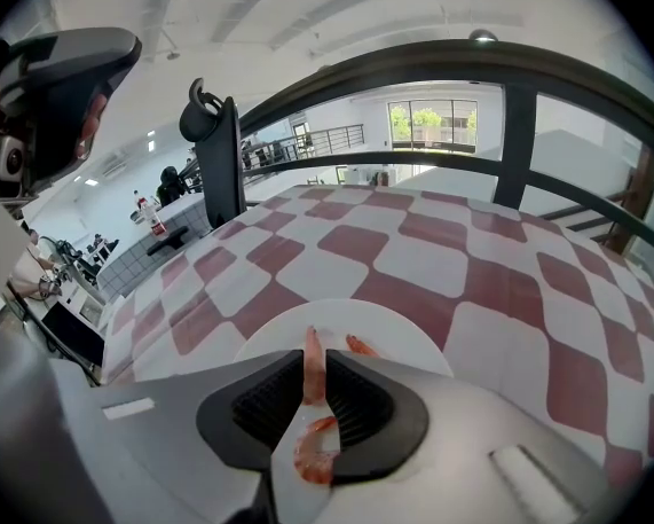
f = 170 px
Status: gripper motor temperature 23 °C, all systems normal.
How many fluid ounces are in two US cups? 16 fluid ounces
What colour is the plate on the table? White
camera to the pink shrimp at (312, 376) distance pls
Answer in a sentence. In this image, the depth of the pink shrimp at (312, 376) is roughly 3.9 in.
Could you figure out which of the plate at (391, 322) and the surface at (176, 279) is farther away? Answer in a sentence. Comparing the plate at (391, 322) with the surface at (176, 279), the object at greater depth is the surface at (176, 279).
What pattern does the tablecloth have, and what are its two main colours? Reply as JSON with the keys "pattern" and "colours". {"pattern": "checkered", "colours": ["red", "white"]}
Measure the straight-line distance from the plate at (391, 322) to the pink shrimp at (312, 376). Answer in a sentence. distance from the plate at (391, 322) to the pink shrimp at (312, 376) is roughly 2.6 in
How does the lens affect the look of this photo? The wide-angle lens bends straight lines into curves and darkens the corners.
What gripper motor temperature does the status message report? 23 °C
